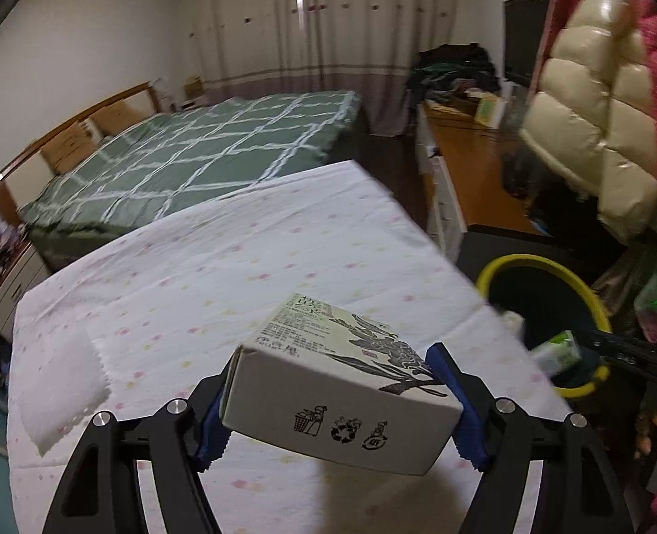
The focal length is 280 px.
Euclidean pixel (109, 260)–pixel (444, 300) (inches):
16.1
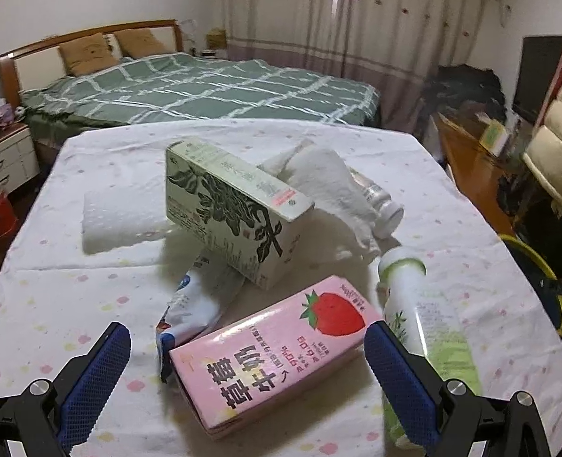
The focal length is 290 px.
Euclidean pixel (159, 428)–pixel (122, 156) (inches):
13.7
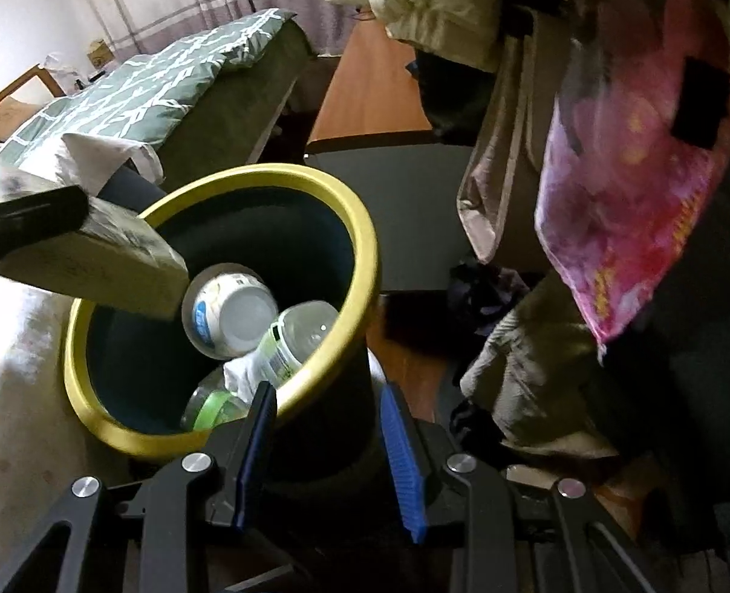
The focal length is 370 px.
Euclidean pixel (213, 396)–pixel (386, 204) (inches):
16.6
